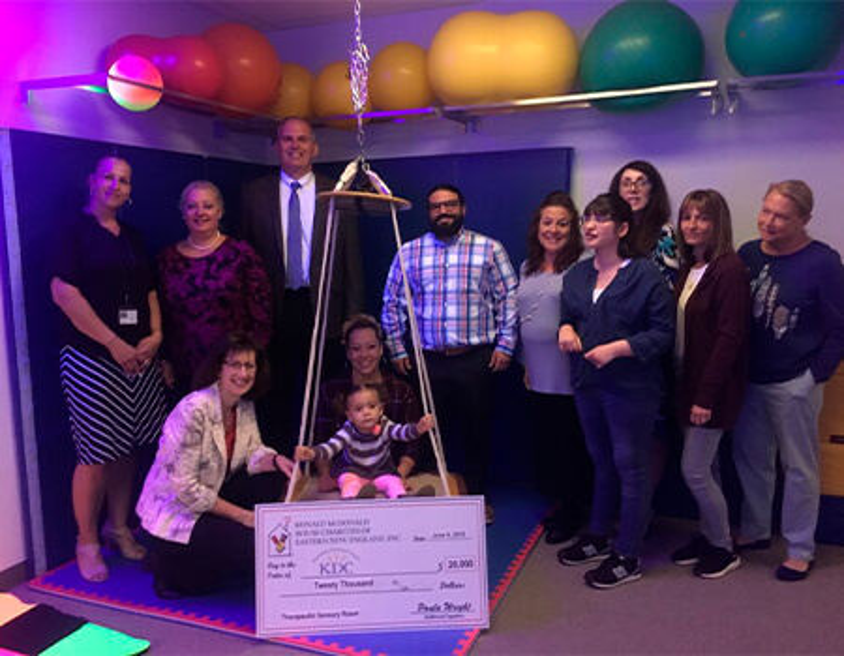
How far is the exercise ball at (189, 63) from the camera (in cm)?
322.3
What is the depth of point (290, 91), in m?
3.803
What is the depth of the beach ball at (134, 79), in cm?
294.5
